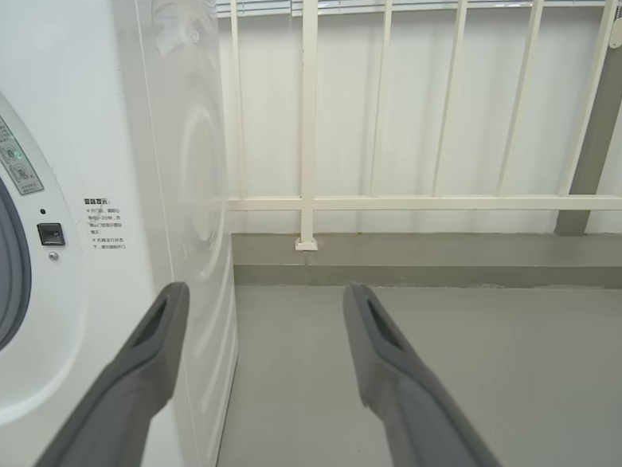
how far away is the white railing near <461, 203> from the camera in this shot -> About 116 centimetres
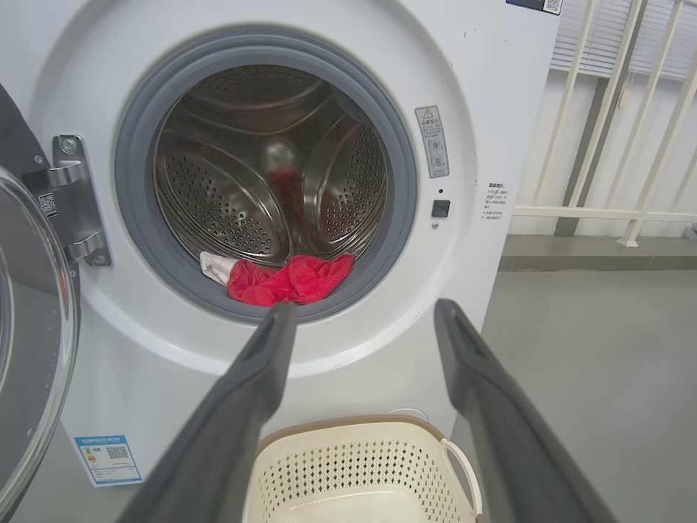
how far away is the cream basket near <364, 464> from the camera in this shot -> About 52 centimetres
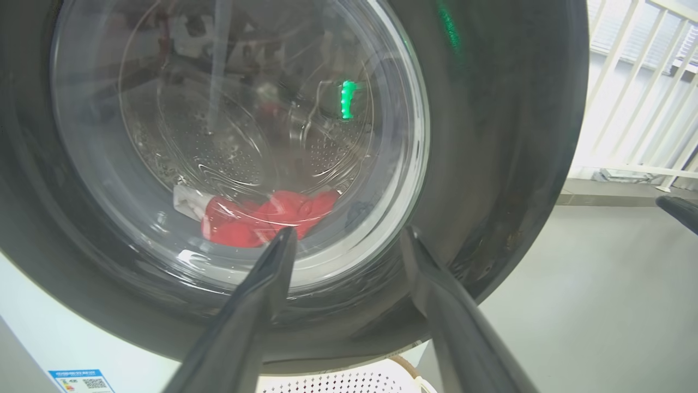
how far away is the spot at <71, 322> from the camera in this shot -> About 28 centimetres
